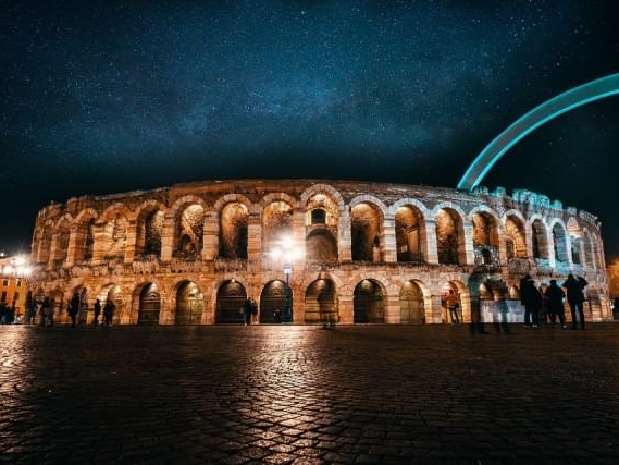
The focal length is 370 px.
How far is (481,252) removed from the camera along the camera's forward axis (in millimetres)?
23736

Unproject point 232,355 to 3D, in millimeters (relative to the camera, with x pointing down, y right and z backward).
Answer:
(1895, -1187, -5664)

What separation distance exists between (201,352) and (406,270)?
55.2ft

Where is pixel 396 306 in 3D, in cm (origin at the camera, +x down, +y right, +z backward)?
(419, 493, -2064)

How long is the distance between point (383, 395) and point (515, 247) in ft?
86.2

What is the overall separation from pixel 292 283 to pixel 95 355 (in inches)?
597

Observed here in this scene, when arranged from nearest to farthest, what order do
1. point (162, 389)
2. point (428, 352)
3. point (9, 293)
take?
point (162, 389)
point (428, 352)
point (9, 293)

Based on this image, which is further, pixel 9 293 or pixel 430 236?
pixel 9 293

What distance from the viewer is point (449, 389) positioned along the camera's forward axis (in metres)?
3.04

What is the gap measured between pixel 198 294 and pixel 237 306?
8.86 ft

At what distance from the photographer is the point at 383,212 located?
22.0m

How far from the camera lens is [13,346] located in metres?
7.19

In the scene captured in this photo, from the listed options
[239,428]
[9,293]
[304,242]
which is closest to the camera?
[239,428]

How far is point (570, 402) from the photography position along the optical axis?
8.42ft

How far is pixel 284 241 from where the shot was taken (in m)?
20.4

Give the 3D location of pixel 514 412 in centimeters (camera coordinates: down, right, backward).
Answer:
(115, 131, -231)

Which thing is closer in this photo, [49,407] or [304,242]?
[49,407]

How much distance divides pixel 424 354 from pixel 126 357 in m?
4.43

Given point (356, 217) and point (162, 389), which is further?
point (356, 217)

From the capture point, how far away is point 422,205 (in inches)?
888

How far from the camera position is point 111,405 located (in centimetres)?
261

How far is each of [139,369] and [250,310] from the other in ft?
48.9

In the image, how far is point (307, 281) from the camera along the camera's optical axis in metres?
20.6
